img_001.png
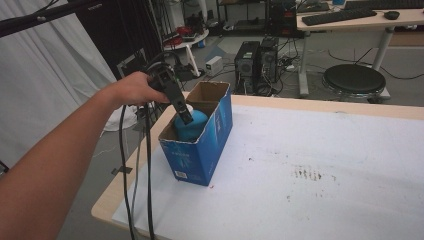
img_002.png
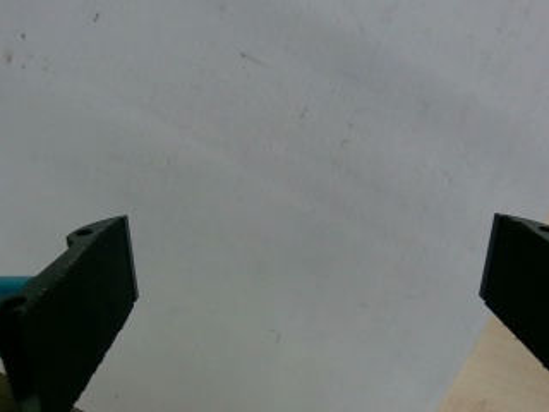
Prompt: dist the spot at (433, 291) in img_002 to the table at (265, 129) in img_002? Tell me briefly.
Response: Around 131 millimeters, point to point.

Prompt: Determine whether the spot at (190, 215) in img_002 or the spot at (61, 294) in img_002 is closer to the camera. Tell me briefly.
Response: The spot at (61, 294) in img_002 is nearer.

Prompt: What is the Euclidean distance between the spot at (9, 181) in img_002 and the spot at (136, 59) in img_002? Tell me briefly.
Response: 105 millimeters

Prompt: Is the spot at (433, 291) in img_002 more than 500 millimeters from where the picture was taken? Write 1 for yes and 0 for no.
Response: 0

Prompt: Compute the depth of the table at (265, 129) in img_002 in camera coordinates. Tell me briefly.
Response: I'd say 206 millimeters.

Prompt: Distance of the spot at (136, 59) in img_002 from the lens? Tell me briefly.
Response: That's 205 millimeters.

